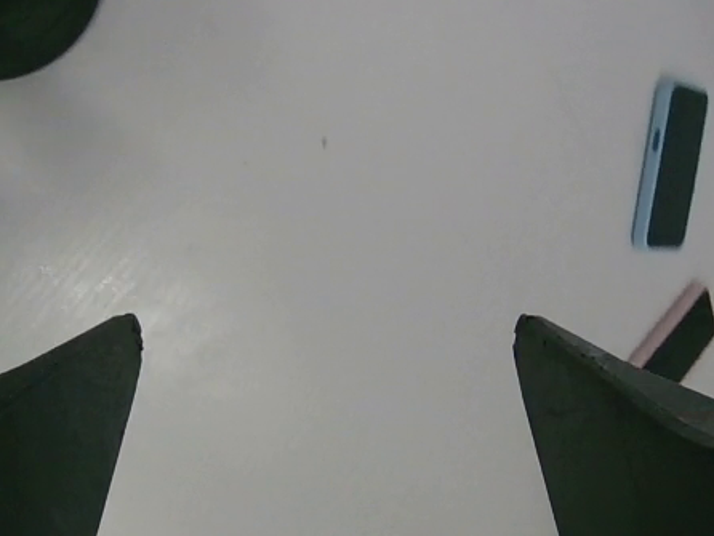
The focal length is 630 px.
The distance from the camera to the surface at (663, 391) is 9.8cm.
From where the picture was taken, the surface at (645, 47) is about 52.3cm away.
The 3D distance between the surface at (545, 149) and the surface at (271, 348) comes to 25.7cm.
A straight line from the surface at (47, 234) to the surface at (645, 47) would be 48.2cm long.
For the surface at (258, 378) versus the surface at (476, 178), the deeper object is the surface at (476, 178).
